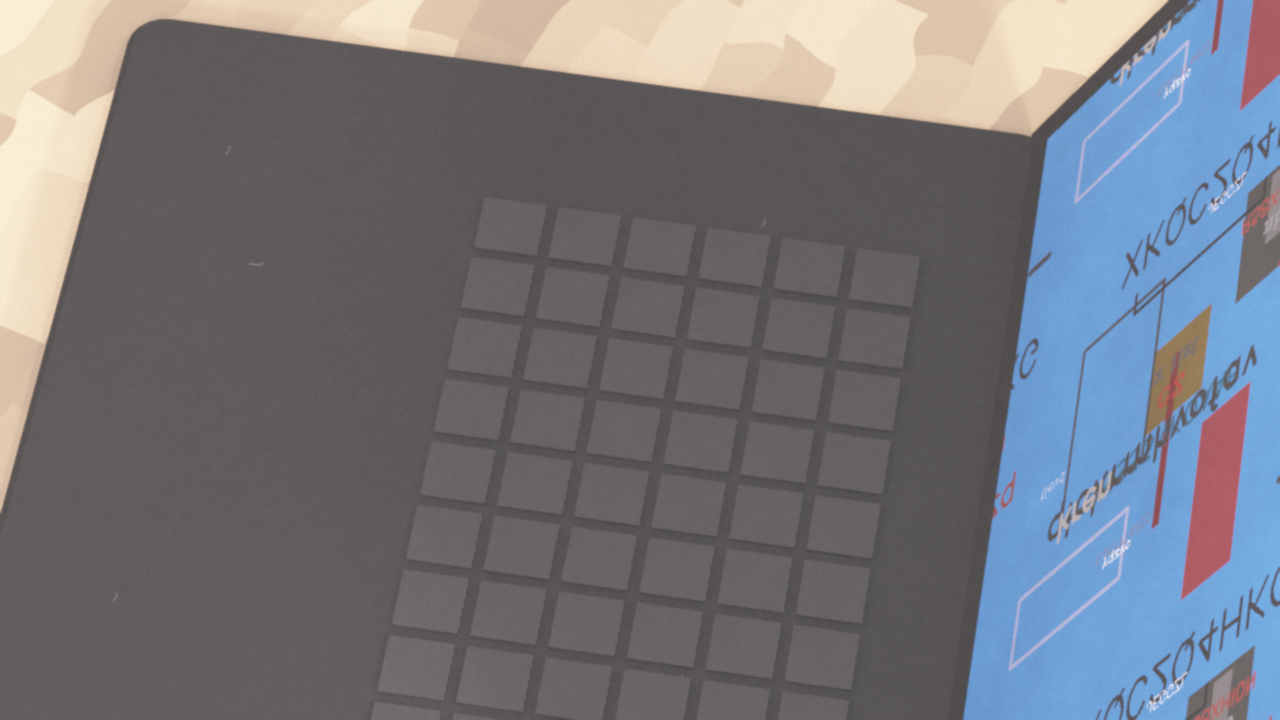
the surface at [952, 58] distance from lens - 1.5 meters
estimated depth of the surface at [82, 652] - 1.3 meters
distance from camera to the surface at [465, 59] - 1.4 meters
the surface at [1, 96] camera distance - 1.4 meters
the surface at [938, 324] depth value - 1.4 meters
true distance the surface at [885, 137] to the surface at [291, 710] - 0.2 meters
